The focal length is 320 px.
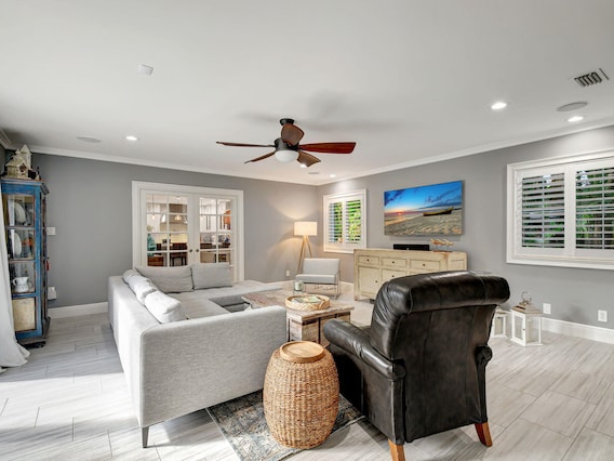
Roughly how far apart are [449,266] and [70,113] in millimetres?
4829

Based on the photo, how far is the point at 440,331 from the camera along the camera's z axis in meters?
1.68

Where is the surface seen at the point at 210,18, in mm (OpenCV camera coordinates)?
(-540, -1177, 1750)

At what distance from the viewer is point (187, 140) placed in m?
4.02

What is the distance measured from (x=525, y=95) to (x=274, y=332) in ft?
9.53

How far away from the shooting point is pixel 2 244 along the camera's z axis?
2916 mm

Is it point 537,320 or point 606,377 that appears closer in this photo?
point 606,377

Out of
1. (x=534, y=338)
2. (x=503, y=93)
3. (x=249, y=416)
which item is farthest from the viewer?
(x=534, y=338)

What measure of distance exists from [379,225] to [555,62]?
152 inches

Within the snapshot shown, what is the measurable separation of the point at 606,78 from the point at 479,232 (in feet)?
7.83

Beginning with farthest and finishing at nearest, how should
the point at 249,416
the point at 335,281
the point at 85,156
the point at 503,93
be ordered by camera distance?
the point at 335,281 → the point at 85,156 → the point at 503,93 → the point at 249,416

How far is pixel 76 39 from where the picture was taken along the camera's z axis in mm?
1910

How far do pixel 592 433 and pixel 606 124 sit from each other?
3181mm

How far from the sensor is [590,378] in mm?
2734

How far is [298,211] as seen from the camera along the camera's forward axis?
7.02m

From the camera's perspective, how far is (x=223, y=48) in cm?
203

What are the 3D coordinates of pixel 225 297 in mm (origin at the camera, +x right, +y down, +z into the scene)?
(-1050, 856, 4032)

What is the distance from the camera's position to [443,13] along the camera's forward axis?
172 centimetres

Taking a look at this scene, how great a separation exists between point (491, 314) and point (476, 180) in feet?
10.8

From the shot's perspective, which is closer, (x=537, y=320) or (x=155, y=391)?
(x=155, y=391)

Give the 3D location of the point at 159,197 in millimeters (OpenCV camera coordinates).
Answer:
(-2507, -557, 5312)

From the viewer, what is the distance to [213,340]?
6.57ft

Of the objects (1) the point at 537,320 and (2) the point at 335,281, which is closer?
(1) the point at 537,320
